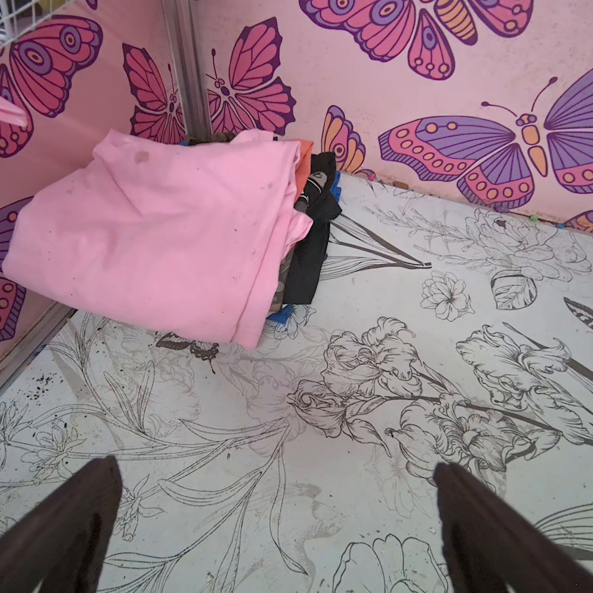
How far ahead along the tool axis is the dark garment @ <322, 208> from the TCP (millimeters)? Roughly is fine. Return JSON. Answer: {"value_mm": 319}
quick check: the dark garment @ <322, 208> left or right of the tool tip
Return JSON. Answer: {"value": "right"}
